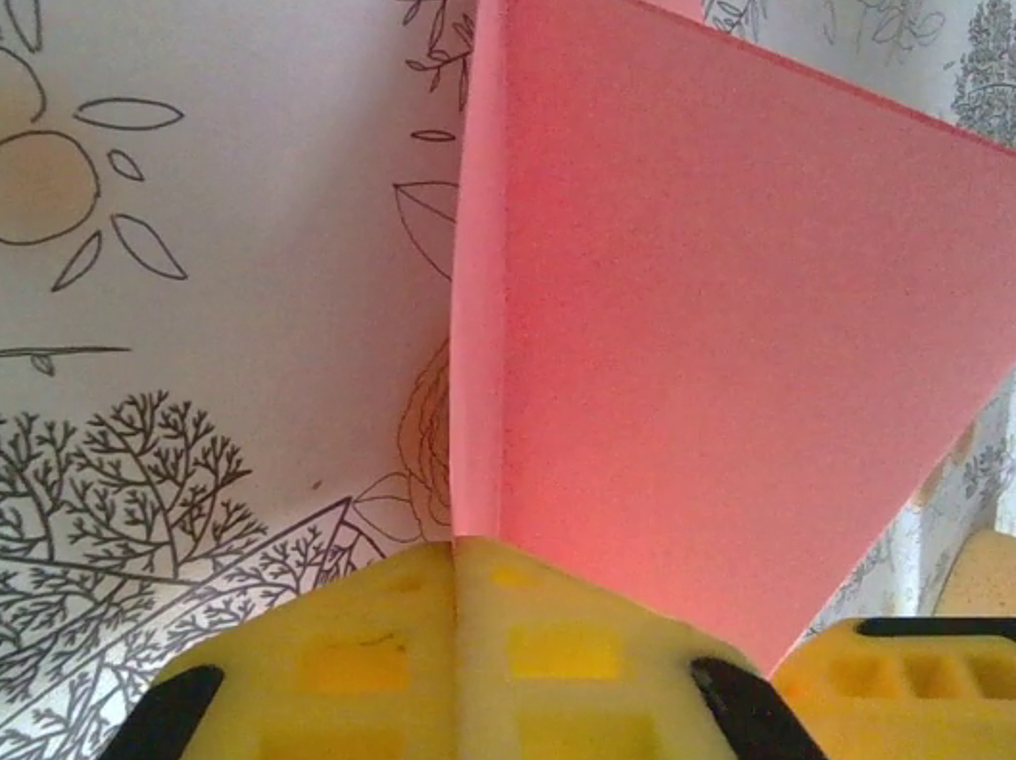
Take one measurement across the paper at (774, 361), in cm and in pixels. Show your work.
Real span ≈ 8.0 cm
Edge pixels: (460, 231), (955, 436)
Apparent span = √((955 − 460)² + (436 − 231)²) = 536 px
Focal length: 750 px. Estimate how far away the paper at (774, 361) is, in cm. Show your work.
Depth = focal length × real span ÷ apparent span = 750 × 8.0 ÷ 536 = 11.2 cm
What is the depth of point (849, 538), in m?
0.11
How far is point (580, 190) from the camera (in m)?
0.11
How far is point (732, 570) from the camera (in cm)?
11.8
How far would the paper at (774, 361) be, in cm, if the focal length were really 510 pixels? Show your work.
Depth = focal length × real span ÷ apparent span = 510 × 8.0 ÷ 536 = 7.6 cm
